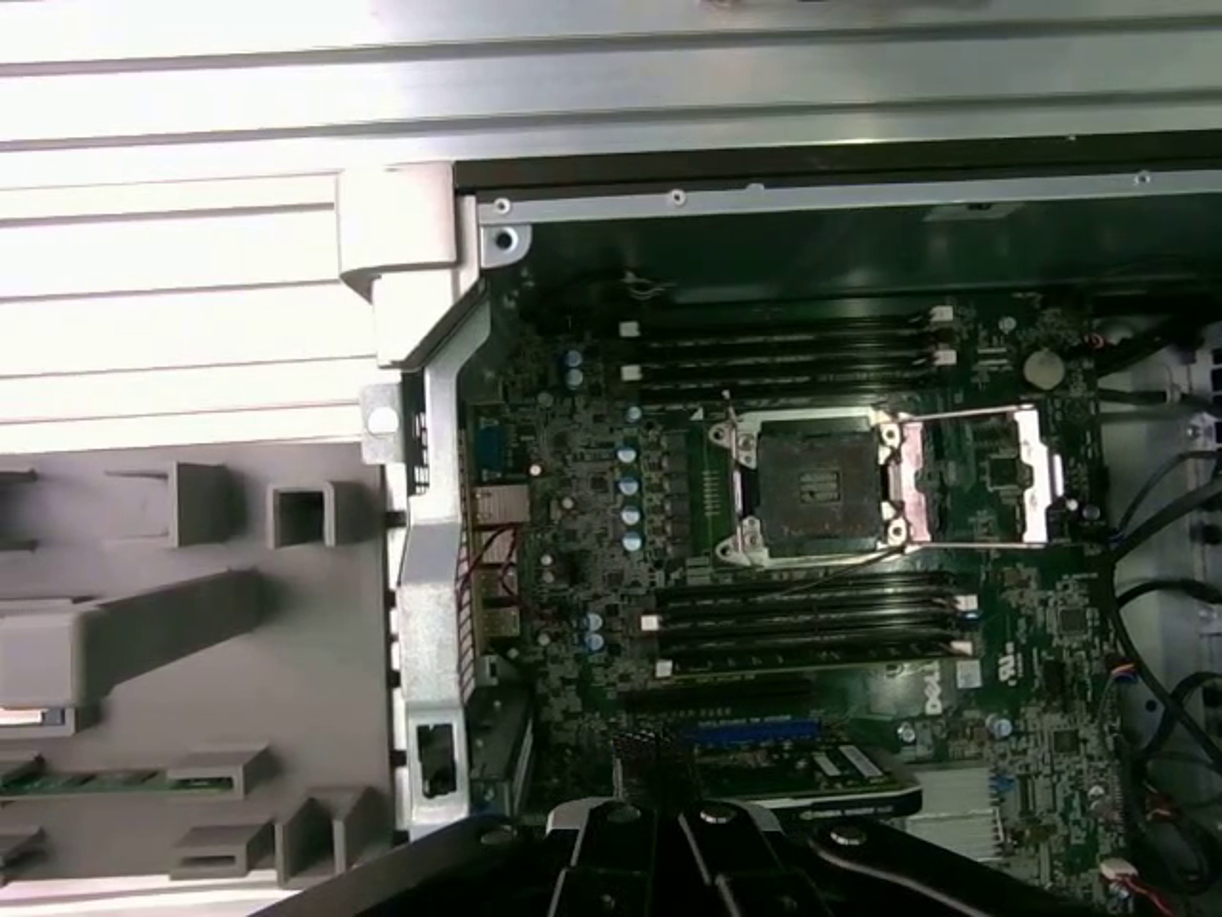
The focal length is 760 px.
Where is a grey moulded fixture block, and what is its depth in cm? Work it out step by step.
Location: (197, 488)
Opposite edges: (168, 465), (177, 546)
Span in the image = sqrt((177 - 168)^2 + (546 - 465)^2) = 81 px
True span ≈ 3.6 cm
Depth = focal length * true span / span in the image = 760 * 3.6 / 81 = 33.8 cm
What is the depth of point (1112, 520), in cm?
37.9
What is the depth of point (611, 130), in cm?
38.9
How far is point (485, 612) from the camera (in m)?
0.34
